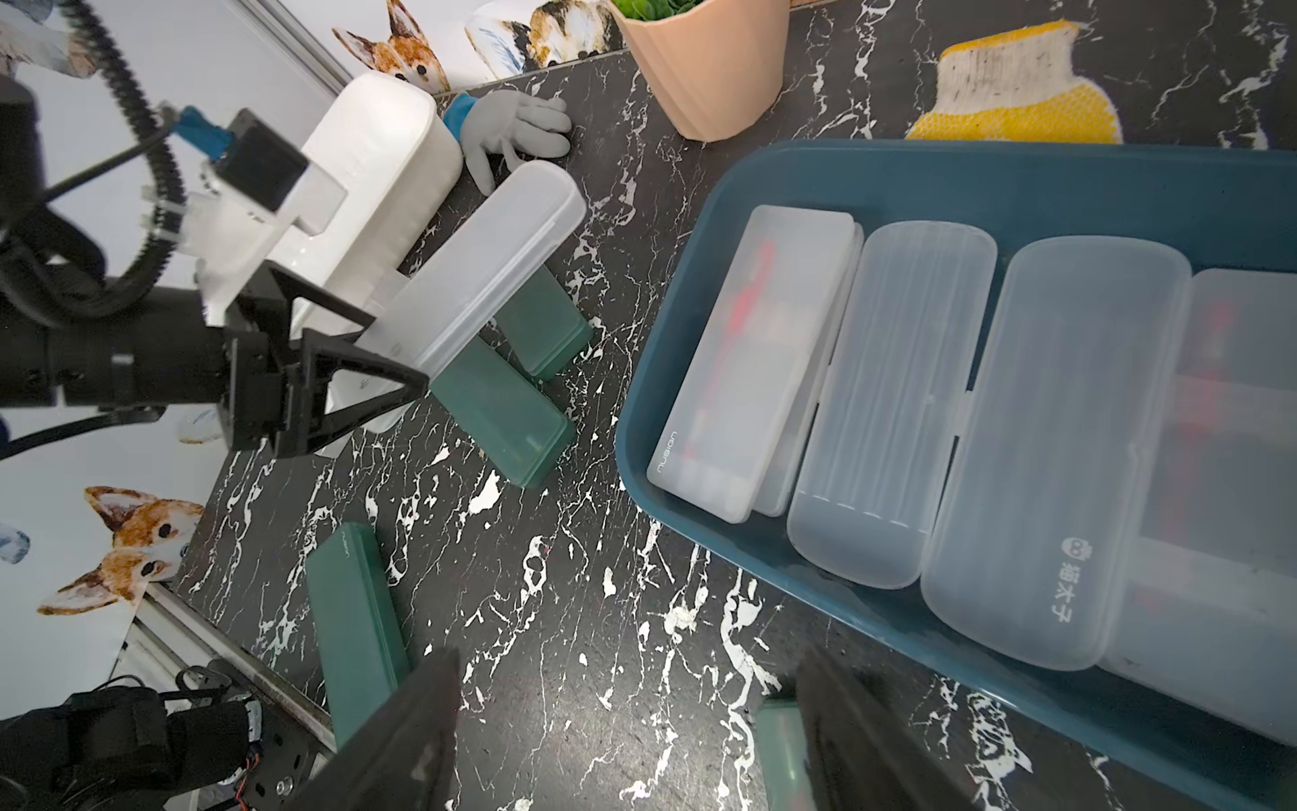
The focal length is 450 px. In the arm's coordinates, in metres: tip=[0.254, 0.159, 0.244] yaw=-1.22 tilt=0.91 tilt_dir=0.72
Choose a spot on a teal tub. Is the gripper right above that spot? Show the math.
Teal tub: at (912, 182)
Going straight down, the gripper lands at: (780, 621)
Offset right in the image ~ 0.113 m
Offset up in the image ~ 0.241 m
Image right, in the arm's axes = (cos(yaw), sin(yaw)) = (cos(-1.22), sin(-1.22)) = (0.344, -0.939)
Image up, in the arm's axes = (-sin(yaw), cos(yaw)) = (0.939, 0.344)
Move = offset right * image right + offset up * image up = 0.113 * (0.344, -0.939) + 0.241 * (0.939, 0.344) = (0.265, -0.023) m
Goal = tip + move = (0.254, 0.159) + (0.265, -0.023) = (0.519, 0.136) m
Length of the move = sqrt(0.265**2 + (-0.023)**2) = 0.266 m
Lined up (within 0.02 m)? 0.266 >= 0.02, so no
